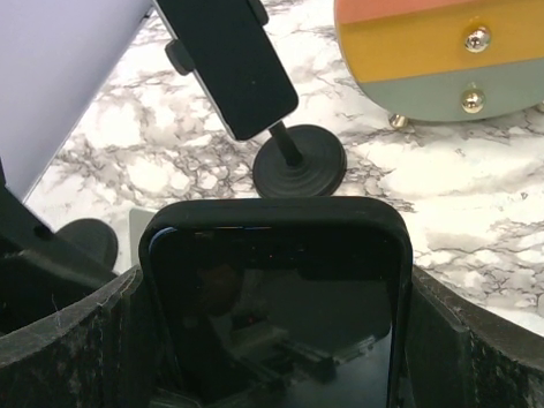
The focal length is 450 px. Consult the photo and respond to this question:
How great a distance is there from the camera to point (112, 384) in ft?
0.34

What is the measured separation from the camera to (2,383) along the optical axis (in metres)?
0.07

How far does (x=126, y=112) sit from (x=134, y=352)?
2.105ft

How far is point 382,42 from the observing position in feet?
1.27

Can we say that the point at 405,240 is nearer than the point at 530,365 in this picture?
No

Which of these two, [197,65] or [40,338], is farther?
[197,65]

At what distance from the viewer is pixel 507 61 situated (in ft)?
1.26

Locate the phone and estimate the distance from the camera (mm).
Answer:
(277, 375), 141 mm

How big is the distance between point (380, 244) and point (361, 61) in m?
0.33

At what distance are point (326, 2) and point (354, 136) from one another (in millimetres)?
257

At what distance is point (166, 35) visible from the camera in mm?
770

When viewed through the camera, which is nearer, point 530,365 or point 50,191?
point 530,365

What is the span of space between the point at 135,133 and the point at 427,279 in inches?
24.18

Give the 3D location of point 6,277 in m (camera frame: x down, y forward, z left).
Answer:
(0.027, 0.171, 0.098)

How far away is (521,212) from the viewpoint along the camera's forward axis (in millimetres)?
415

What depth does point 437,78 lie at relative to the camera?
1.366 feet

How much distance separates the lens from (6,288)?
0.571ft

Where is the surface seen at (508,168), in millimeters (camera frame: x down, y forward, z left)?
(-36, 442, -239)
